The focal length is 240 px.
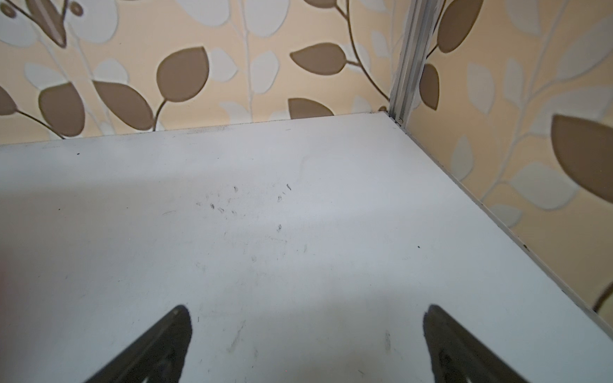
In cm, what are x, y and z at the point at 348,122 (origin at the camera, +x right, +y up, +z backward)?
(8.4, 12.9, -47.5)

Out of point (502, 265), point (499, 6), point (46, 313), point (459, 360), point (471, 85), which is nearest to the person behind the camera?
point (459, 360)

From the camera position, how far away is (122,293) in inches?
8.30

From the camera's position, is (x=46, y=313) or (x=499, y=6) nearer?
(x=46, y=313)

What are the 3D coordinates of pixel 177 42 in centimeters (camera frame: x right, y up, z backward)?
(-22.2, 23.8, -39.5)

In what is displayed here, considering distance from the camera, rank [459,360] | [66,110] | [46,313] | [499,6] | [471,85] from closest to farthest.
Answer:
[459,360] < [46,313] < [499,6] < [471,85] < [66,110]

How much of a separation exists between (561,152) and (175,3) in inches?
21.37

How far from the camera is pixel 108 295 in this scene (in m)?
0.209

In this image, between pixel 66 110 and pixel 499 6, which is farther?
pixel 66 110

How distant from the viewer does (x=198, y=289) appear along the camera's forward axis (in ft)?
0.702

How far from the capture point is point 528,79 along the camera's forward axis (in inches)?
10.68

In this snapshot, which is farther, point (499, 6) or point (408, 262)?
point (499, 6)

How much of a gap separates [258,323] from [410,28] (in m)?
0.490

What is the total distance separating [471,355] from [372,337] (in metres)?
0.135

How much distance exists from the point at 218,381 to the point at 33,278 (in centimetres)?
21.2

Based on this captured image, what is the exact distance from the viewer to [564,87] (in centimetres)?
23.9

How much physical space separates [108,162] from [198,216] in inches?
8.65

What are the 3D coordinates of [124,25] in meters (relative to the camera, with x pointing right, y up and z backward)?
(-0.290, 0.245, -0.362)

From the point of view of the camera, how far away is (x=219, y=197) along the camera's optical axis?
309mm

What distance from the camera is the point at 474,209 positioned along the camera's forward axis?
29.7 cm

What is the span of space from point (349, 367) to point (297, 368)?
0.038 metres

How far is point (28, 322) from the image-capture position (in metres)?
0.190

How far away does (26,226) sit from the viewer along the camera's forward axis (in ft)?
0.881
